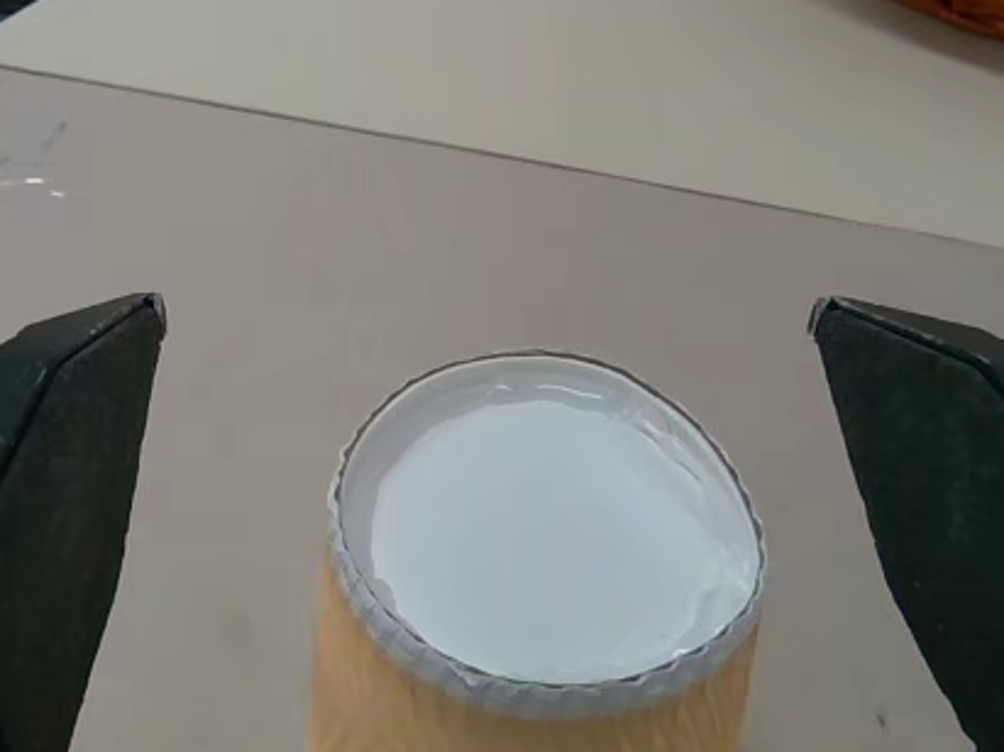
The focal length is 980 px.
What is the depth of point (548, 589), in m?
0.112
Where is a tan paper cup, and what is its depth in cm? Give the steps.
Position in the image: (543, 572)
Opposite edges: (324, 583), (757, 626)
Apparent size = sqrt((757 - 324)**2 + (626 - 583)**2) = 435 px
Actual size ~ 5.2 cm
Distance from the camera = focal length * actual size / apparent size = 980 * 5.2 / 435 = 11.7 cm
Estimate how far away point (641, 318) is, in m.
0.273
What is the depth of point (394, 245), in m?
0.303
